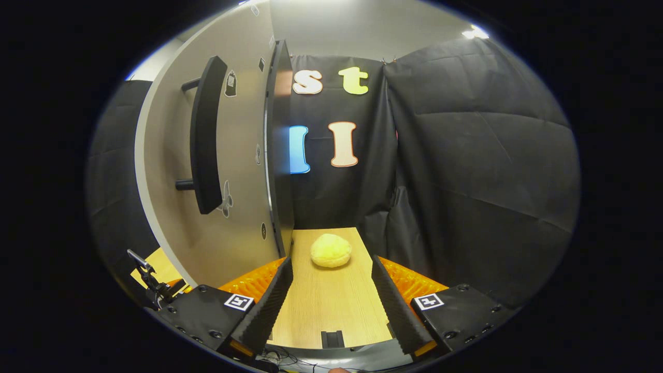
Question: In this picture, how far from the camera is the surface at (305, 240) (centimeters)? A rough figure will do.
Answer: 73 cm.

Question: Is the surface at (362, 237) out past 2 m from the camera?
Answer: No.

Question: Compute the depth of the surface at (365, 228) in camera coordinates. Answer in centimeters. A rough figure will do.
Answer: 100 cm.

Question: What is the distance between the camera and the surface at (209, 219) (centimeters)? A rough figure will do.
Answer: 13 cm.

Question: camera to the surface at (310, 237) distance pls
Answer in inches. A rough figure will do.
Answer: 30 in.

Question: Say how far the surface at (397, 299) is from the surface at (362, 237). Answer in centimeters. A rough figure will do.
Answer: 97 cm.

